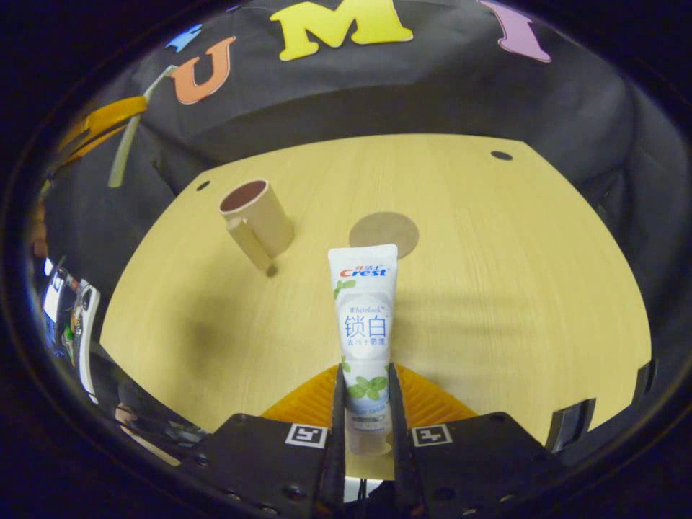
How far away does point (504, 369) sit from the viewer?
154 mm

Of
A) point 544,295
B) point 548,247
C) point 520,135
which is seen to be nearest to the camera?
point 544,295

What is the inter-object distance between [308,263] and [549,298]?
0.302m

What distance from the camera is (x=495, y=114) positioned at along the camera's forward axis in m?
0.408

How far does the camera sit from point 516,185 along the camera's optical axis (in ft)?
1.041

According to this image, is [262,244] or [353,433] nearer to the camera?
[353,433]

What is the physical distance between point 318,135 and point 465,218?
53.0 centimetres

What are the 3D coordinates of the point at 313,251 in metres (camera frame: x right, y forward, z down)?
(-0.043, 0.310, -0.013)

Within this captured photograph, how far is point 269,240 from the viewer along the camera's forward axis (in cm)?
29.7

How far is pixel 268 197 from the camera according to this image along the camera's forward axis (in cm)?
26.2

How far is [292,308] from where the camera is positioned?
0.843ft

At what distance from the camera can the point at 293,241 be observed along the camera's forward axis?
332mm

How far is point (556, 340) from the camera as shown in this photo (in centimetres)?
14.9

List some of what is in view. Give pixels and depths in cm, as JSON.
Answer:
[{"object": "cup", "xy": [257, 220], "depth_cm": 26.4}, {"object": "coaster", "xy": [384, 233], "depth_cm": 30.2}, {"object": "toothpaste", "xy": [365, 317], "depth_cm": 12.5}]

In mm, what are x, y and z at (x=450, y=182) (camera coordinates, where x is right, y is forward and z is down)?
(178, 354, -155)

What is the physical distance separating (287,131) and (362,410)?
746 millimetres

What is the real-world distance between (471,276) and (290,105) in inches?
26.30

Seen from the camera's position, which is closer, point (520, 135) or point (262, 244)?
point (262, 244)
